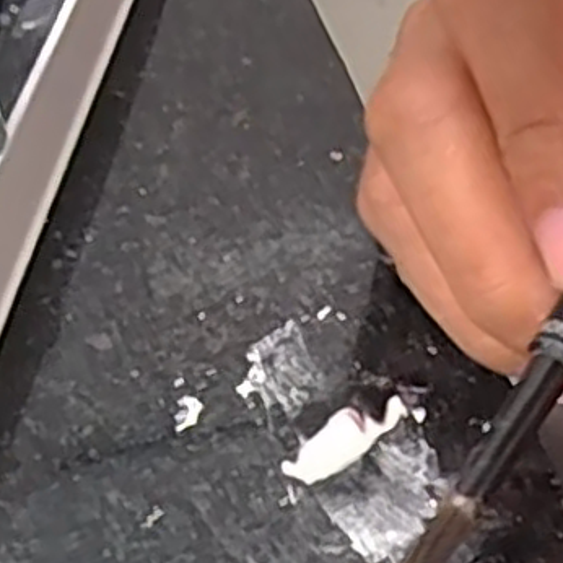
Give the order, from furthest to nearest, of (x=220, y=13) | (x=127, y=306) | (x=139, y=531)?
1. (x=220, y=13)
2. (x=127, y=306)
3. (x=139, y=531)

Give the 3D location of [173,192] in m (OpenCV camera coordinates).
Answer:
(-0.022, -0.018, 0.212)

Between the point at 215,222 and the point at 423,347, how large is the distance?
0.165ft

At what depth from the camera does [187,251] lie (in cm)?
20.1

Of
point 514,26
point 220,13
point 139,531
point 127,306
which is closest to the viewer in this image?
point 514,26

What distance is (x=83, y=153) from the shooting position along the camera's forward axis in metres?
0.218

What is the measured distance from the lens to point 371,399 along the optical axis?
0.584 ft

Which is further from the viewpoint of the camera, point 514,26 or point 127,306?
point 127,306

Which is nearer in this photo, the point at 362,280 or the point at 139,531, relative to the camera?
the point at 139,531

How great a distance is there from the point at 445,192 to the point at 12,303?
0.087 meters

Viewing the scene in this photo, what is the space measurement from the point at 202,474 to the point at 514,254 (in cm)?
6.3

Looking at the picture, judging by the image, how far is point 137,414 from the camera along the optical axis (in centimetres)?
17.8

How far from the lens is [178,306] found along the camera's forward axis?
0.192 metres

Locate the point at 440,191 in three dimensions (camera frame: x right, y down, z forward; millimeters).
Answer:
(23, -13, 147)

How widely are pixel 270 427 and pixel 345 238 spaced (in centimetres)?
4.6

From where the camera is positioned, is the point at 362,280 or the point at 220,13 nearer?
the point at 362,280

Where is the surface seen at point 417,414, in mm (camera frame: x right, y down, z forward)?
(24, 23, 176)

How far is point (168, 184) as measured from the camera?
213 millimetres

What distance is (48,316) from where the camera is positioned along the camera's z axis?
191 mm

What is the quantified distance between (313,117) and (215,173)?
0.026m

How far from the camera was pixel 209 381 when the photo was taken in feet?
0.595

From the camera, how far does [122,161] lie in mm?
217
